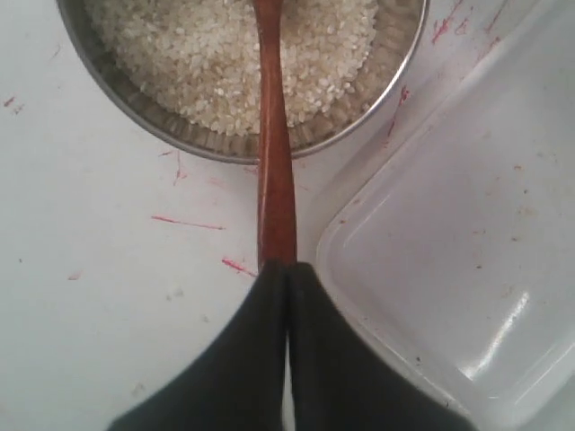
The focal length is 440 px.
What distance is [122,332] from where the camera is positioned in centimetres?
23.4

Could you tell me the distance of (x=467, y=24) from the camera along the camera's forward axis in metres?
0.253

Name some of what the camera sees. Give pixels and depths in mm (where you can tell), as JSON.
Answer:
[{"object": "white table", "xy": [91, 270], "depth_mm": 228}, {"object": "bowl", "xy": [207, 145], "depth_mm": 178}, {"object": "clear plastic tray", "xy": [449, 252]}, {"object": "spoon", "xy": [274, 135]}, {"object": "rice", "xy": [190, 54], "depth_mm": 190}]

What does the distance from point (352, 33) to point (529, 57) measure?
129mm

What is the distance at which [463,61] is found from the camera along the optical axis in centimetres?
25.4

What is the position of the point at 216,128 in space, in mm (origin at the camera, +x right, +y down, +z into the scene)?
(-30, -29, 191)

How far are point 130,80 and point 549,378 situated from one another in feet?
0.999

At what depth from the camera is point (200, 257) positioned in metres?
0.238

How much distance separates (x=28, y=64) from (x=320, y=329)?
0.672 feet

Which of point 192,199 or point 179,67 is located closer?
point 179,67

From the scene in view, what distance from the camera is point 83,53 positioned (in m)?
0.165

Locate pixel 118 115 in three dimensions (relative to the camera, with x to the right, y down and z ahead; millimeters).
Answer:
(-85, -41, 224)

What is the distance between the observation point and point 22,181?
219mm

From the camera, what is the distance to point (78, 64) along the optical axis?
21.9cm

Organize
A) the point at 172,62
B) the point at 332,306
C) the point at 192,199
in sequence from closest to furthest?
the point at 332,306, the point at 172,62, the point at 192,199

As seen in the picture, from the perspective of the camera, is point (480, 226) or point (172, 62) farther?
point (480, 226)

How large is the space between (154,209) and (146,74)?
7.4cm

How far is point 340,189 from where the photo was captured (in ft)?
0.816
